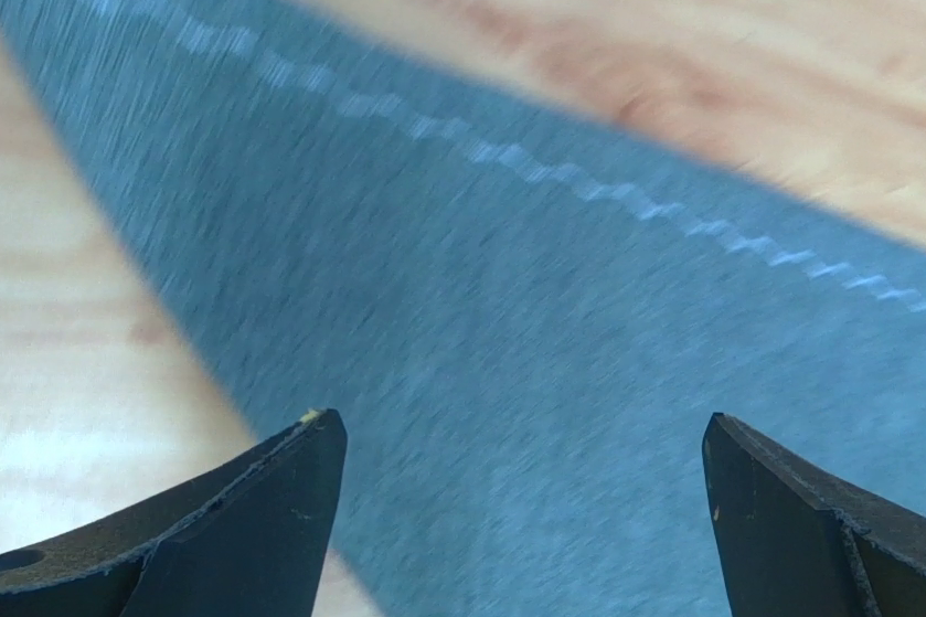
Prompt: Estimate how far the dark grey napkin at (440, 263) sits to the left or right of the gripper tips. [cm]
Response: Left 2.9 centimeters

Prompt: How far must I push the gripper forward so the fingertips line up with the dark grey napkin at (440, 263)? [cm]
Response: About 9.2 centimeters

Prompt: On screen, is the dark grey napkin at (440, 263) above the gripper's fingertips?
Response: Yes

